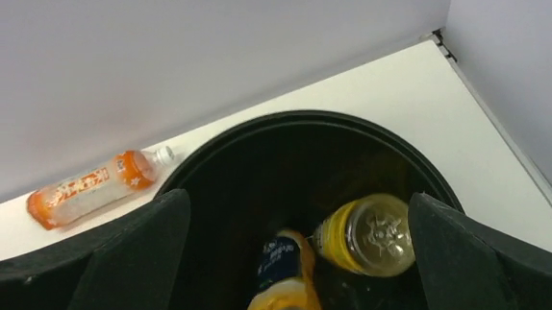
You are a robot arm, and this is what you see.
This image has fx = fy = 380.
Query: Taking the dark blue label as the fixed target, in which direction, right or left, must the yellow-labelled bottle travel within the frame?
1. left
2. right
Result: 1.
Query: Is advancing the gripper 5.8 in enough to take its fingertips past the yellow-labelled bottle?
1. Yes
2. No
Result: 1.
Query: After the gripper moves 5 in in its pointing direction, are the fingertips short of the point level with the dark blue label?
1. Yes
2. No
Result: 2.
